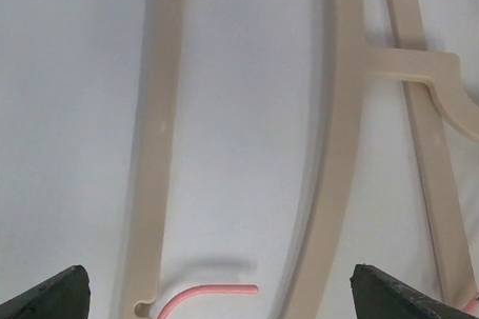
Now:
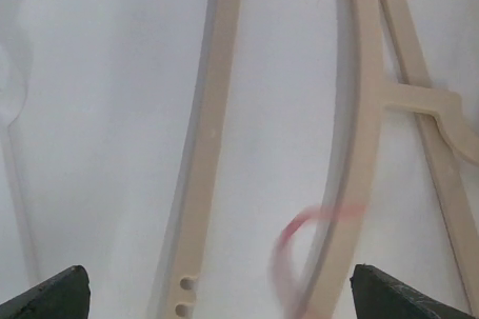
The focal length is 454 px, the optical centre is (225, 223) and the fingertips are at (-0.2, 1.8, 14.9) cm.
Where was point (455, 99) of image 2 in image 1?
[452, 62]
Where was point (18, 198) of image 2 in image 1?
out of view
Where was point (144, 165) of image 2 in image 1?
[86, 167]
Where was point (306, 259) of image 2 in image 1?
[281, 267]
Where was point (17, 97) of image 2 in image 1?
out of view
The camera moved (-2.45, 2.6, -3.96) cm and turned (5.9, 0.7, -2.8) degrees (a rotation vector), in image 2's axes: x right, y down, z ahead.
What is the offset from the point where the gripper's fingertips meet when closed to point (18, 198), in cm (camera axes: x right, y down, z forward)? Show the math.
Match in image 1: out of view, so can't triangulate
Depth by eye ≈ 25.1 cm
Right of the camera = (x − centre x) × depth / focal length = (18 − 225) × 25.1 / 454 = -11.4 cm
Down from the camera = (y − centre y) × depth / focal length = (198 − 223) × 25.1 / 454 = -1.4 cm
From the fingertips = (right, down, depth) − fingertips = (-11.4, -1.4, 25.1) − (-0.2, 1.8, 14.9) = (-11.2, -3.2, 10.2) cm
Between the fingers? no
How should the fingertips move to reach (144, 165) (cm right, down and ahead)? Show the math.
Match in image 1: (86, 167)
Lens distortion: small
Without the rotation = (86, 167) rotated by (-5.9, -0.7, 2.8) degrees = (83, 207)
Shift in x = 83 − 144 = -61 px
Pixels from centre = 83 − 225 = -142 px
Depth = (focal length × move right − pixels from centre × move ahead) / shift = (454 × (-2.45) − (-142) × (-3.96)) / (-61) = (-1112.3 − 562.32) / (-61) = -1674.62 / (-61) = 27.5 cm
Right of the camera = (x − centre x) × depth / focal length = (144 − 225) × 27.5 / 454 = -4.9 cm
Down from the camera = (y − centre y) × depth / focal length = (165 − 223) × 27.5 / 454 = -3.5 cm
From the fingertips = (right, down, depth) − fingertips = (-4.9, -3.5, 27.5) − (-0.2, 1.8, 14.9) = (-4.7, -5.3, 12.6) cm
Between the fingers? no
